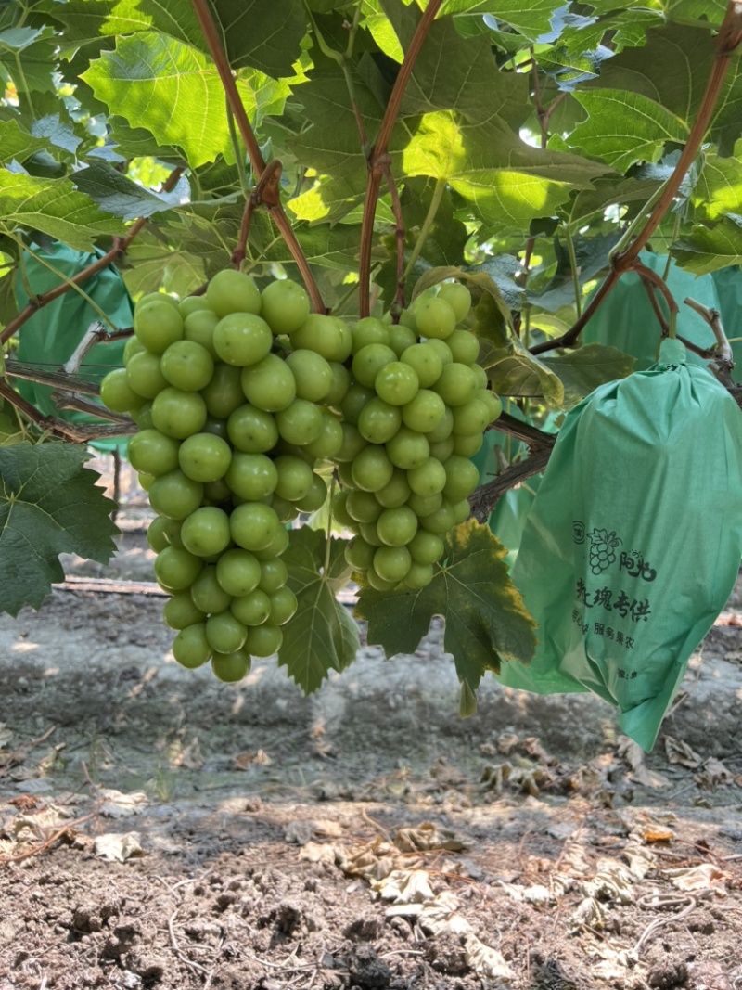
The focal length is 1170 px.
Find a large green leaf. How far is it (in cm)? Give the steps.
Position in the image: (176, 93)
Endpoints: (91, 65), (279, 111)
Size in the image = √((279 − 91)² + (111 − 65)²) = 194 px
Actual size ≈ 10.7 cm
Distance from the camera = focal length × actual size / size in the image = 1170 × 10.7 / 194 = 64.5 cm
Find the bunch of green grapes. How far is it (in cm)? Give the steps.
Position in the image: (228, 454)
Endpoints: (223, 679), (237, 272)
Size in the image = √((237 − 223)² + (679 − 272)²) = 407 px
Actual size ≈ 17.1 cm
Distance from the camera = focal length × actual size / size in the image = 1170 × 17.1 / 407 = 49.2 cm
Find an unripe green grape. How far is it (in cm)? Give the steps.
Position in the image: (242, 340)
Endpoints: (213, 340), (272, 339)
Size in the image = √((272 − 213)² + (340 − 339)²) = 59 px
Actual size ≈ 2.4 cm
Distance from the camera = focal length × actual size / size in the image = 1170 × 2.4 / 59 = 47.6 cm
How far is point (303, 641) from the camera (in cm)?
76.6
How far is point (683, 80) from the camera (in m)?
0.638
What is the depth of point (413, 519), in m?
0.546
